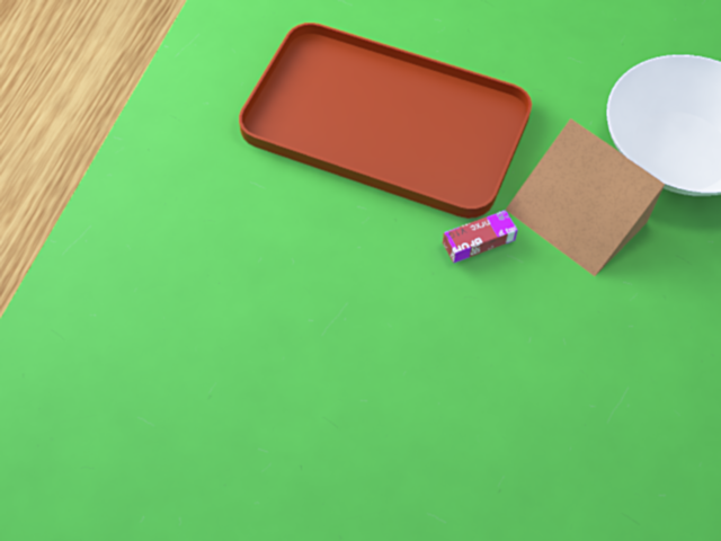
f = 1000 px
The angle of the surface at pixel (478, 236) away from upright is 89 deg.
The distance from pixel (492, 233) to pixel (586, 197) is 96 millimetres.
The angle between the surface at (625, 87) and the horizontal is 61 deg.
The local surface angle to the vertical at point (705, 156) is 90 deg.
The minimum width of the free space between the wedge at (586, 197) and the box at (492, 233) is 12 millimetres.
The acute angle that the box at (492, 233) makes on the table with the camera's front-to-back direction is 67 deg.
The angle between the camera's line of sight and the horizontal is 60 deg.
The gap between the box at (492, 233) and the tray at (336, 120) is 14 millimetres.
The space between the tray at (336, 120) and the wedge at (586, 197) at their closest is 13 millimetres.
